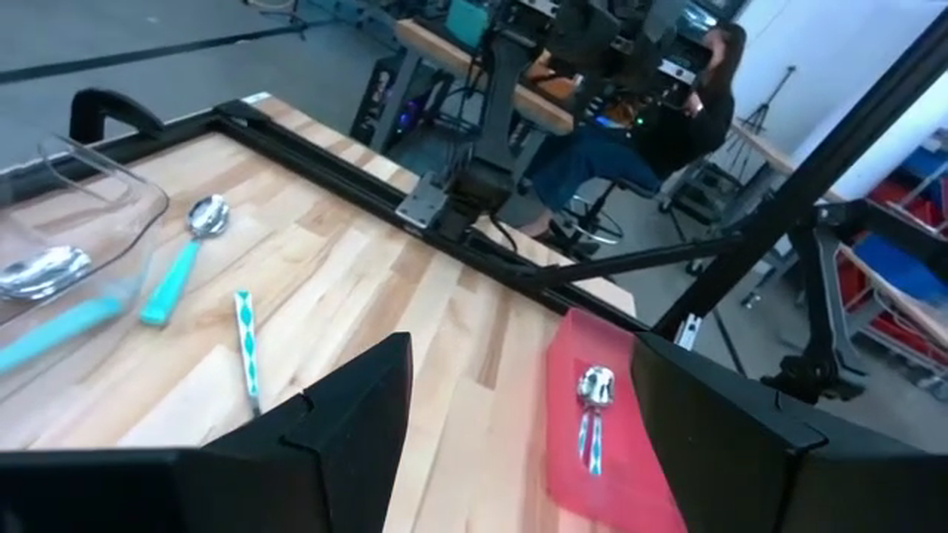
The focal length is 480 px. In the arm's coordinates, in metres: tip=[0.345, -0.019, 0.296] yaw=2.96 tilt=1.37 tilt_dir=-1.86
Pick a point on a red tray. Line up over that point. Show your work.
Red tray: at (624, 498)
Going straight down, the gripper lands: below the picture
Offset right in the picture ~ 0.273 m
Offset up in the picture ~ 0.178 m
Picture right, in the arm's axes = (cos(yaw), sin(yaw)) = (cos(2.96), sin(2.96)) = (-0.984, 0.181)
Picture up, in the arm's axes = (-sin(yaw), cos(yaw)) = (-0.181, -0.984)
Move = offset right * picture right + offset up * picture up = 0.273 * (-0.984, 0.181) + 0.178 * (-0.181, -0.984) = (-0.301, -0.126) m
Target = tip + move = (0.345, -0.019) + (-0.301, -0.126) = (0.044, -0.145) m
Length of the move = sqrt((-0.301)**2 + (-0.126)**2) = 0.326 m
Already lined up (within 0.02 m)? 0.326 >= 0.02, so no
